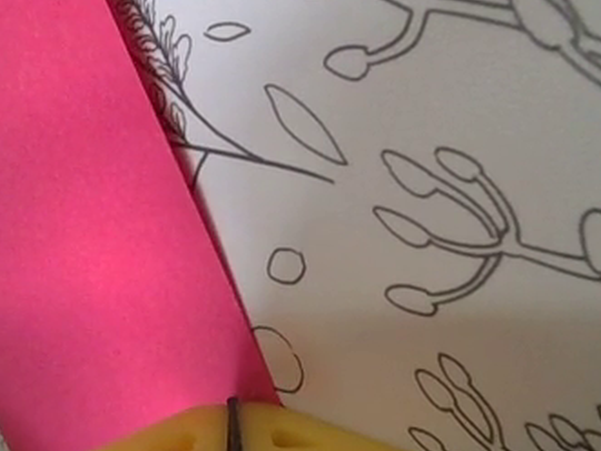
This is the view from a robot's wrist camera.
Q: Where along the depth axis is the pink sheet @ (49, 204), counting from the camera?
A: 11.0cm
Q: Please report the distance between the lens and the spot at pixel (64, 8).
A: 8.9cm
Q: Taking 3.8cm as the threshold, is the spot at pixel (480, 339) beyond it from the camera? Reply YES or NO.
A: YES
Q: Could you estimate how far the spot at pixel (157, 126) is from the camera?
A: 8.5cm
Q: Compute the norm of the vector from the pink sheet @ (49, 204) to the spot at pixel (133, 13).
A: 4.1cm
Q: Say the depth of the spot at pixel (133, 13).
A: 8.2cm
